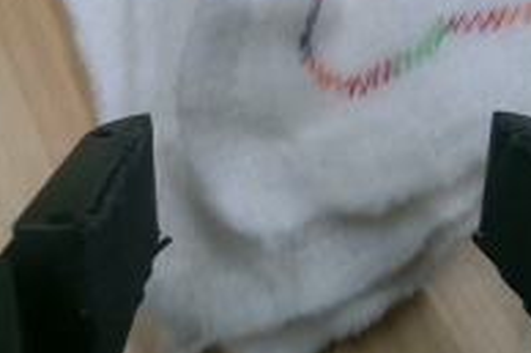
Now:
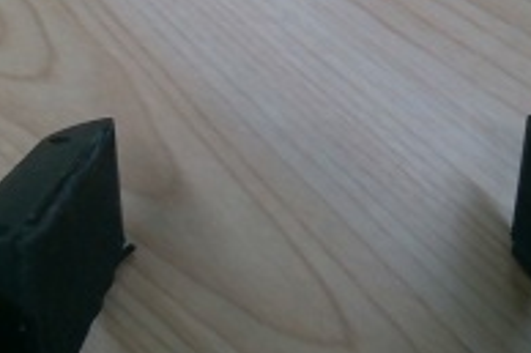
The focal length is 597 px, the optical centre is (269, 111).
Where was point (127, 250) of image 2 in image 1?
on the gripper
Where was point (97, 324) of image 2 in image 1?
on the gripper
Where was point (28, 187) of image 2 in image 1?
on the gripper
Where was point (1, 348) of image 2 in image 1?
on the gripper
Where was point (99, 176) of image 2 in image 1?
on the gripper
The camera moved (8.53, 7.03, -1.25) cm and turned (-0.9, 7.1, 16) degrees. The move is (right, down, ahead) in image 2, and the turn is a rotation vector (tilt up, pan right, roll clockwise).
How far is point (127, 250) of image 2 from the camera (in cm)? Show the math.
Match in image 1: it moves with the camera, so can't triangulate
Estimated depth ~ 10.5 cm
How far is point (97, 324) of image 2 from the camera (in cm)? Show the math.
Match in image 1: it moves with the camera, so can't triangulate
Estimated depth ~ 9.9 cm
